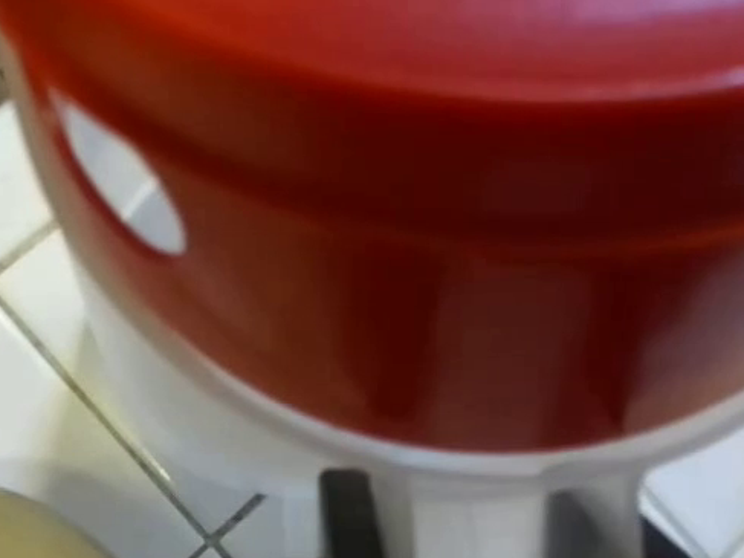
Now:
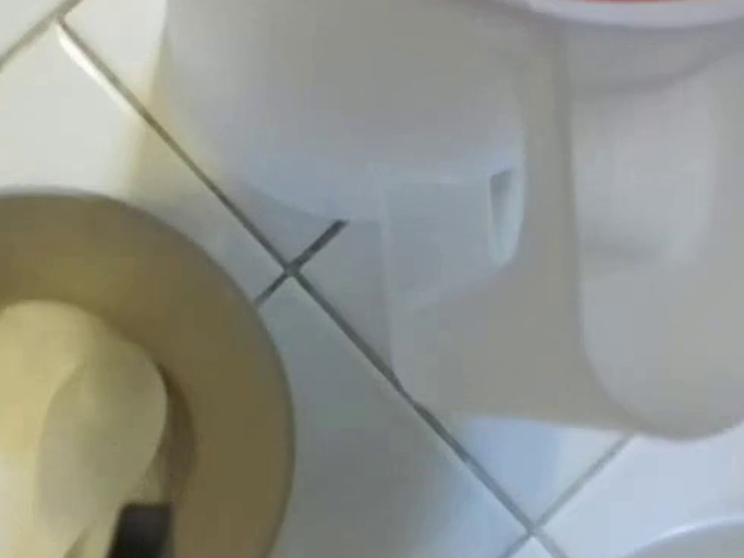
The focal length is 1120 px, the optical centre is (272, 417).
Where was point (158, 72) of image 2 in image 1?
[82, 346]
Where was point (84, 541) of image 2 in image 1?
out of view
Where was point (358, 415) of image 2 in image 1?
out of view
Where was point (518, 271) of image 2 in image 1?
out of view
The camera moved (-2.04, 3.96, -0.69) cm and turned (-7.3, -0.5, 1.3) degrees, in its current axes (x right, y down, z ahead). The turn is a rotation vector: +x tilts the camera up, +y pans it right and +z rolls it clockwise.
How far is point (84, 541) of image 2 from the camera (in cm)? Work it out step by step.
Match in image 1: out of view, so can't triangulate
Depth by eye ≈ 30.2 cm
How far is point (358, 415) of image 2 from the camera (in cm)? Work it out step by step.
Match in image 1: out of view, so can't triangulate
Depth by eye ≈ 34.6 cm
